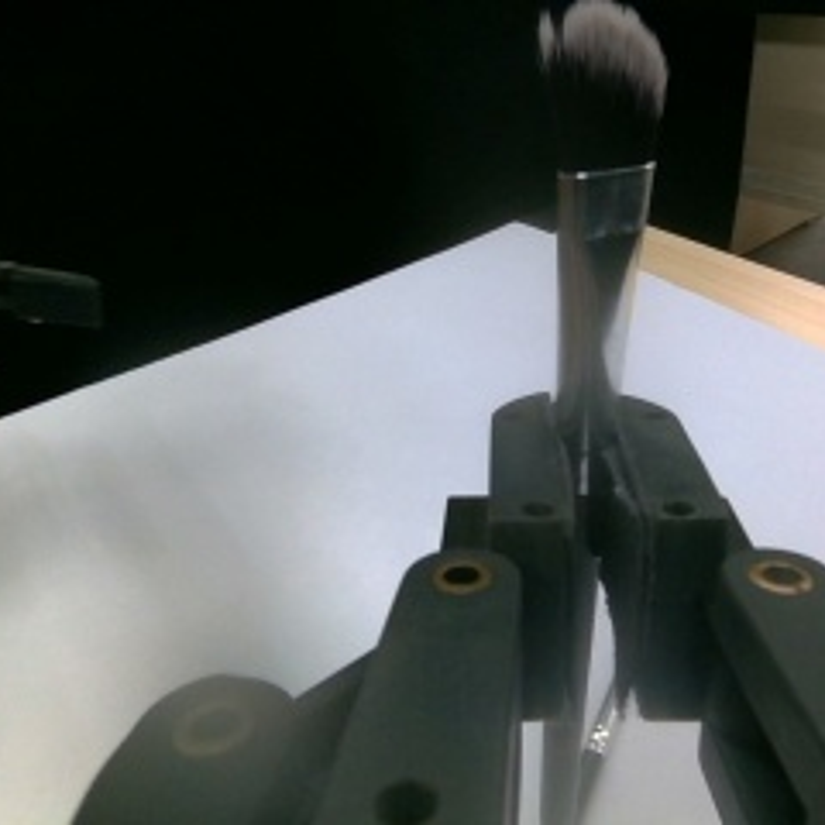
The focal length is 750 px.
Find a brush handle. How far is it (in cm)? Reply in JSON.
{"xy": [603, 197], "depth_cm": 8.5}
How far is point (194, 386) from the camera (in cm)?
48.7
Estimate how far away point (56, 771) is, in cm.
27.0
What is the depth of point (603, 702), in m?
0.264
